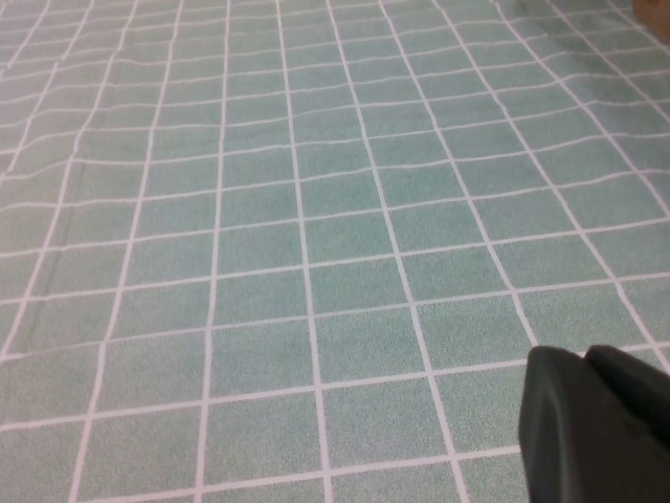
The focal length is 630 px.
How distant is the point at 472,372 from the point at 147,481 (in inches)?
5.11

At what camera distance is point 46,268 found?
31.6 centimetres

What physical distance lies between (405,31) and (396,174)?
0.192 metres

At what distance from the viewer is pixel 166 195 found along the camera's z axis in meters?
0.357

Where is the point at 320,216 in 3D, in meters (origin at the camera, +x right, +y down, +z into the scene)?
(-0.005, -0.023, 0.334)

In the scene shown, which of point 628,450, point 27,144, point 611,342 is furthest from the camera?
point 27,144

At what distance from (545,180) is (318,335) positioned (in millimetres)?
160

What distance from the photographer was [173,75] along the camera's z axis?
46.9cm

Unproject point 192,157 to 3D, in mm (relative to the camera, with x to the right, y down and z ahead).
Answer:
(-84, -62, 385)

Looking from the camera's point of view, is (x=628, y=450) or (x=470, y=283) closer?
(x=628, y=450)

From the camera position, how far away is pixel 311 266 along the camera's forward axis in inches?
12.05

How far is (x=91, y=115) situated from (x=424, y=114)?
223mm

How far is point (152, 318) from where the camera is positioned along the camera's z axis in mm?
287

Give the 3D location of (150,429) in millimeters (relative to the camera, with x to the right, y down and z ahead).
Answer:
(-69, 65, 244)

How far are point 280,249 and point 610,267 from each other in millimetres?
156

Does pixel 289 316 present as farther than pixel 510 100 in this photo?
No

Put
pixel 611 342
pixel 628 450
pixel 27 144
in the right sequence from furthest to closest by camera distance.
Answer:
pixel 27 144 → pixel 611 342 → pixel 628 450

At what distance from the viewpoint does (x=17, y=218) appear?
0.350 meters

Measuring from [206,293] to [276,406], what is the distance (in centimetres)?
7.4

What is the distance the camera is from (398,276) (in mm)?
297

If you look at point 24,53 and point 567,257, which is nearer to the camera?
point 567,257

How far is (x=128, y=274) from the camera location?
31.0 centimetres

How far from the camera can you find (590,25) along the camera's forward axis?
0.489 meters
